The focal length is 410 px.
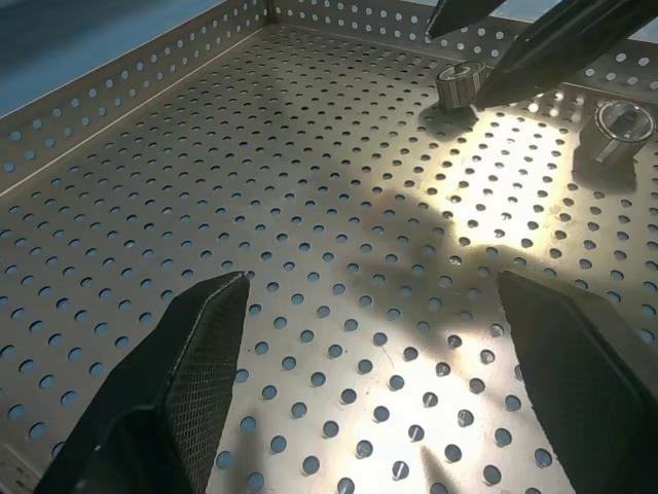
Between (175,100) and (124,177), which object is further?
(175,100)

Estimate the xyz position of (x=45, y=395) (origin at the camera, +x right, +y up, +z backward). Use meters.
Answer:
(-0.129, -0.068, -0.182)

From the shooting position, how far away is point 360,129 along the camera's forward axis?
0.300 metres

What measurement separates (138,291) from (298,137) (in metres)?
0.154

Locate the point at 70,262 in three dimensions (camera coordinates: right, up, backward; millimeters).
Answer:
(-149, -10, -232)

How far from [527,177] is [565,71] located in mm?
114

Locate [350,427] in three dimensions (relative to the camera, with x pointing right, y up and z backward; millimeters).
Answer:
(8, -74, -164)

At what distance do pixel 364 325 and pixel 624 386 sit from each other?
138 millimetres

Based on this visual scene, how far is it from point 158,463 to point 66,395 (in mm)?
158

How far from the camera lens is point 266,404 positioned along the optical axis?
17.3 cm

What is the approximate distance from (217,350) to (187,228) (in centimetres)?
17.8

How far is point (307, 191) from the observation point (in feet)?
0.847

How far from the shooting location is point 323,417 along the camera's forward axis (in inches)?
6.63

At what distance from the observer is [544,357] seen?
8.3cm

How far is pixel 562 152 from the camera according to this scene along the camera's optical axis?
271 millimetres

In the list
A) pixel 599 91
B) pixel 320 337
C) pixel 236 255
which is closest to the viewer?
pixel 320 337

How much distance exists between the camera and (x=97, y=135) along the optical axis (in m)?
0.316

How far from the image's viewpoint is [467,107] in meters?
0.311

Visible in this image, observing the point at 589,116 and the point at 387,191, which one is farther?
the point at 589,116

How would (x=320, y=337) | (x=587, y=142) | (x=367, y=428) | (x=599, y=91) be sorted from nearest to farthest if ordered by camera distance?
1. (x=367, y=428)
2. (x=320, y=337)
3. (x=587, y=142)
4. (x=599, y=91)

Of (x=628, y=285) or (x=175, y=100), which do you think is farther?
(x=175, y=100)

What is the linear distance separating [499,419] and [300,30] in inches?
16.10

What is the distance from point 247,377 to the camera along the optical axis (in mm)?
182
